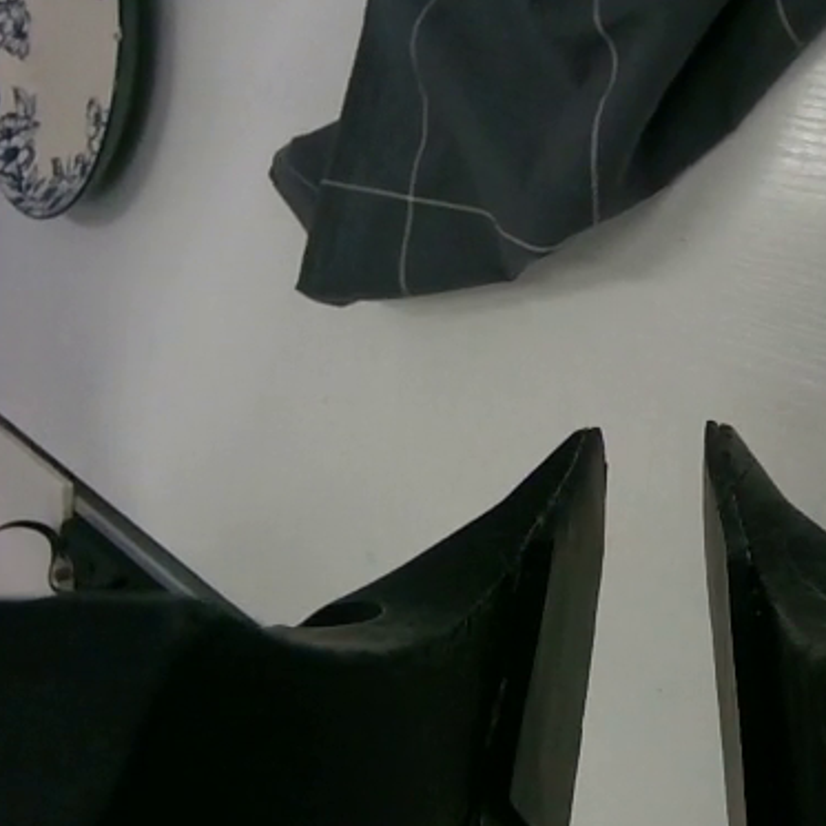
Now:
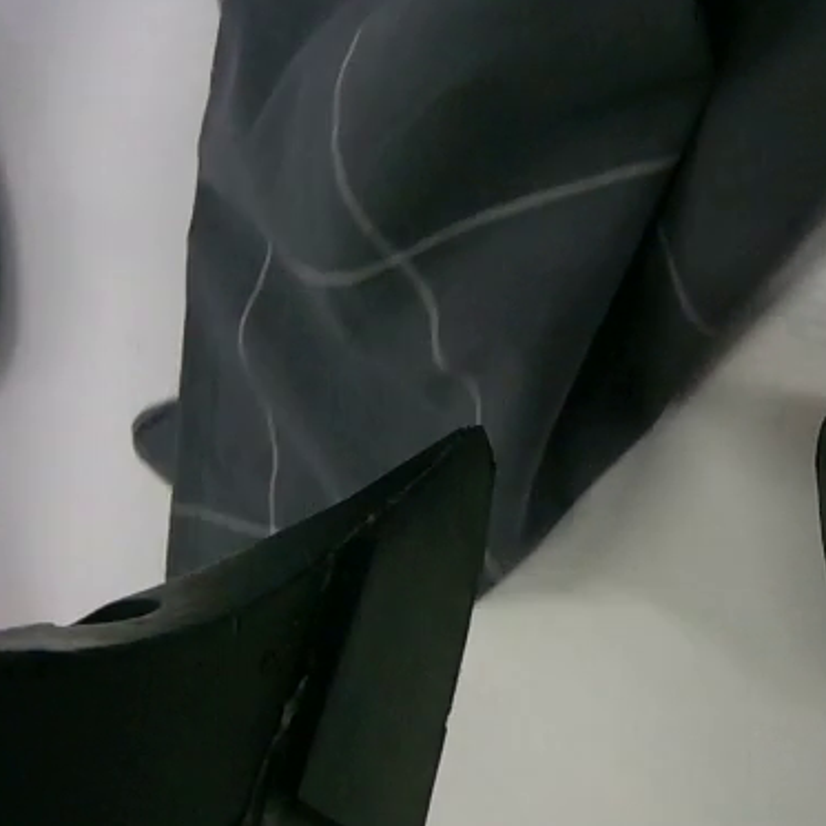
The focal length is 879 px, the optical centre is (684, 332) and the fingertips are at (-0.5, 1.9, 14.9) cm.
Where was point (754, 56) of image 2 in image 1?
out of view
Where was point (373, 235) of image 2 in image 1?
out of view
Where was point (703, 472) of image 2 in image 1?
[774, 164]
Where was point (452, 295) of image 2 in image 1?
out of view
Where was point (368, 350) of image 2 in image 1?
[542, 14]
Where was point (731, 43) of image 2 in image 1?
out of view
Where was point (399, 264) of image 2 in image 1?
out of view
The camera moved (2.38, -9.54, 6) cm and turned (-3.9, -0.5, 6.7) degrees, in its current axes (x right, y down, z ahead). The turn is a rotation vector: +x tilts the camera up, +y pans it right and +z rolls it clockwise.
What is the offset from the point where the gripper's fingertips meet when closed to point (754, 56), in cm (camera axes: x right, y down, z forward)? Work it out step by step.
Same point in image 1: out of view, so can't triangulate
Estimated depth ≈ 15.1 cm
Right of the camera = (x − centre x) × depth ÷ focal length = (754 − 684) × 15.1 ÷ 879 = 1.2 cm
Down from the camera = (y − centre y) × depth ÷ focal length = (56 − 332) × 15.1 ÷ 879 = -4.7 cm
Offset = (right, down, depth) − fingertips = (1.2, -4.7, 15.1) − (-0.5, 1.9, 14.9) = (1.7, -6.6, 0.2) cm
Is that point where the fingertips would close? no
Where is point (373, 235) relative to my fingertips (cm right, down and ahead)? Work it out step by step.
Same point in image 1: out of view, so can't triangulate
Estimated depth ≈ 16.1 cm
Right of the camera = (x − centre x) × depth ÷ focal length = (373 − 684) × 16.1 ÷ 879 = -5.7 cm
Down from the camera = (y − centre y) × depth ÷ focal length = (235 − 332) × 16.1 ÷ 879 = -1.8 cm
Offset = (right, down, depth) − fingertips = (-5.7, -1.8, 16.1) − (-0.5, 1.9, 14.9) = (-5.2, -3.7, 1.2) cm
Is that point where the fingertips would close? no
